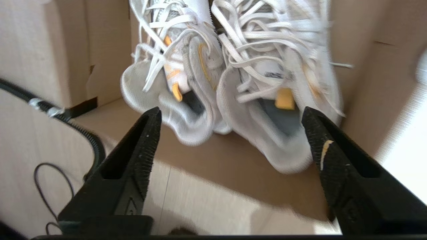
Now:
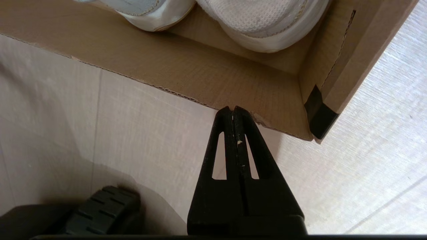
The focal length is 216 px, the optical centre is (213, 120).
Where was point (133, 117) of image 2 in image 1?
[197, 179]
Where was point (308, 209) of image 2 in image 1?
out of view
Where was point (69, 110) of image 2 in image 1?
[149, 171]
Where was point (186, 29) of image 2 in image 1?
hidden
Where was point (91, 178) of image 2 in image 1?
[159, 220]
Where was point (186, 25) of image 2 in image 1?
hidden
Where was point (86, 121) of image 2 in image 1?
[161, 179]
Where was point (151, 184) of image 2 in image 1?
[208, 228]
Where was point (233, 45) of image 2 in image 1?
hidden
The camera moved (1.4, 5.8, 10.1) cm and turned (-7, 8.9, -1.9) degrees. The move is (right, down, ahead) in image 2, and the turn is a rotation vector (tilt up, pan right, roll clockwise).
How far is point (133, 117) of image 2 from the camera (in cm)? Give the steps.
Same point in image 1: (197, 179)
Lens distortion: small
Corrected for the turn = (197, 179) rotated by (7, -8.9, 1.9) degrees = (162, 151)
Shift in y = 151 - 117 = 34 px
Pixels from centre = 151 - 120 = 31 px
Depth = (focal length · move down - pixels from centre · move ahead) / shift = (216 · 5.8 - 31 · 10.1) / 34 = (1252.8 - 313.1) / 34 = 939.7 / 34 = 27.6 cm
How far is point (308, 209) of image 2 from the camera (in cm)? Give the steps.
Same point in image 1: out of view, so can't triangulate
Estimated depth ≈ 27.6 cm
